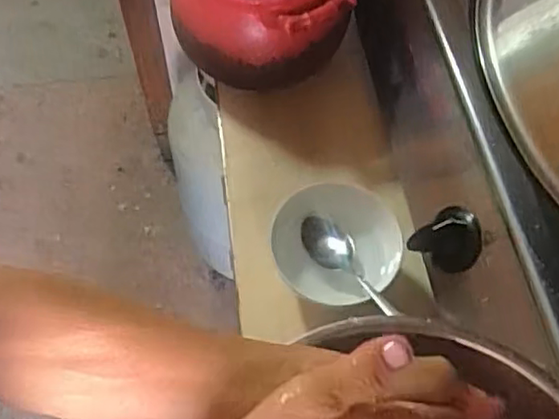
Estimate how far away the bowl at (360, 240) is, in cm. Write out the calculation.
Endpoints: (270, 245), (403, 245)
Physical span ≈ 11.7 cm
Span in the image = 403 − 270 = 133 px
Focal length ≈ 640 px
Depth = focal length × physical span ÷ span in the image = 640 × 11.7 ÷ 133 = 56.3 cm
